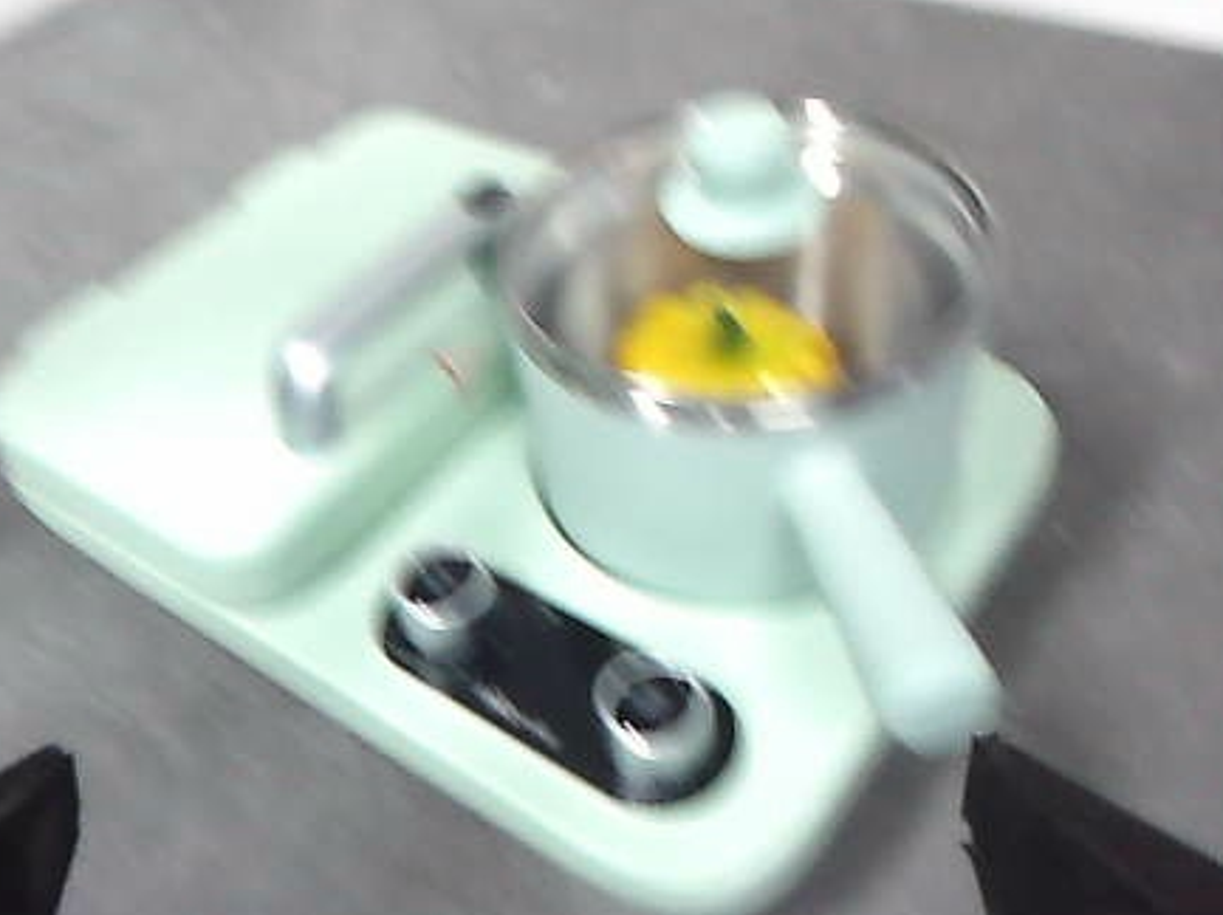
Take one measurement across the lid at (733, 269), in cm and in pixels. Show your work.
Actual size ≈ 15.4 cm
Edge pixels: (531, 357), (956, 173)
Size in pixels = √((956 − 531)² + (357 − 173)²) = 463 px
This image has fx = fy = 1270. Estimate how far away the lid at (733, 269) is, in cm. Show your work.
Distance from the camera = focal length × actual size / size in pixels = 1270 × 15.4 / 463 = 42.2 cm
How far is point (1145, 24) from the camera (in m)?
0.759
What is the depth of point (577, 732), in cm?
39.4
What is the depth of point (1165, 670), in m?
0.451
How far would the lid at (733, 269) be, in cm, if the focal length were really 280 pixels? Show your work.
Distance from the camera = focal length × actual size / size in pixels = 280 × 15.4 / 463 = 9.3 cm
